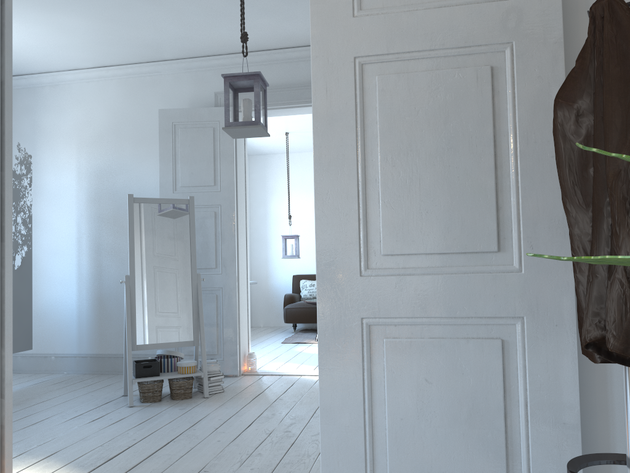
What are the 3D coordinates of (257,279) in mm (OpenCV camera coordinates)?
(-938, 534, 8896)

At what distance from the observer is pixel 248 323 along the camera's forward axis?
5026mm

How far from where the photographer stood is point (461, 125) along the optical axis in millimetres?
1448

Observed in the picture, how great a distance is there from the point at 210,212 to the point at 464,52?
11.6 ft

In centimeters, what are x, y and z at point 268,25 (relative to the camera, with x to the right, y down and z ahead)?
(-36, -172, 425)

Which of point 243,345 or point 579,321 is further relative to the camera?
point 243,345

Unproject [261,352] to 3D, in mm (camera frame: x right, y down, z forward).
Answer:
(-598, 1178, 6065)

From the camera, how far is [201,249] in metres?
4.73

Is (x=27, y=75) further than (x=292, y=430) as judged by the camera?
Yes

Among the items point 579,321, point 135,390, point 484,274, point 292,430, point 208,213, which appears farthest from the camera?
point 208,213

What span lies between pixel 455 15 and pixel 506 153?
398 mm

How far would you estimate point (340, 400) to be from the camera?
1481mm

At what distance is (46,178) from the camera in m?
5.20

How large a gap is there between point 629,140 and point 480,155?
454 millimetres

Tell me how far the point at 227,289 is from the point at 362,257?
3361 millimetres

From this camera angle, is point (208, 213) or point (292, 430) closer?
point (292, 430)

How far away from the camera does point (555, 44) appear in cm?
141

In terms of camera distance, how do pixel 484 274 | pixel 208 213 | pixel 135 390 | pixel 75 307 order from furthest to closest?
pixel 75 307
pixel 208 213
pixel 135 390
pixel 484 274

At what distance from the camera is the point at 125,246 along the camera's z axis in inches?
198

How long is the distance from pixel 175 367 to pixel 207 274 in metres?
0.95

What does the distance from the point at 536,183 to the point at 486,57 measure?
36cm

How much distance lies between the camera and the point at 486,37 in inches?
56.9

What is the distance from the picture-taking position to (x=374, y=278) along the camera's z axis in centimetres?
148
